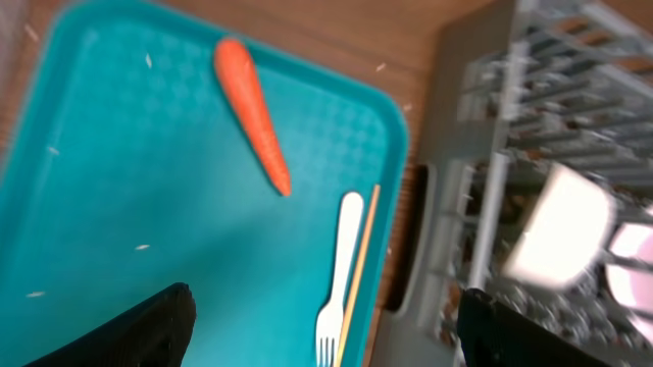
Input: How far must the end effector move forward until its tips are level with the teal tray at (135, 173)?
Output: Something like 16.7 centimetres.
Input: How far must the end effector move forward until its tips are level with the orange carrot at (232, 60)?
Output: Something like 20.4 centimetres.
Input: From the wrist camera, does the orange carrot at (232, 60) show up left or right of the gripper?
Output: Pretty sure it's left.
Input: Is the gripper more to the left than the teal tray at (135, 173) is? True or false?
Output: false
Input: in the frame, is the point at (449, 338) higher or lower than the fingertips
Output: In the frame, the point at (449, 338) appears lower than the fingertips.
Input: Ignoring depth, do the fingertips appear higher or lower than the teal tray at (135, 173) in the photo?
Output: In the photo, the fingertips appear lower than the teal tray at (135, 173).
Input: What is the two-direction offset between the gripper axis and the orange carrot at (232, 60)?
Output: Move the gripper 7.4 centimetres left and 4.5 centimetres up.
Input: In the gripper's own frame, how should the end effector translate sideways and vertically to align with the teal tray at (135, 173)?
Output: The sideways and vertical offset from the gripper's axis to the teal tray at (135, 173) is 15.2 centimetres left and 3.5 centimetres down.
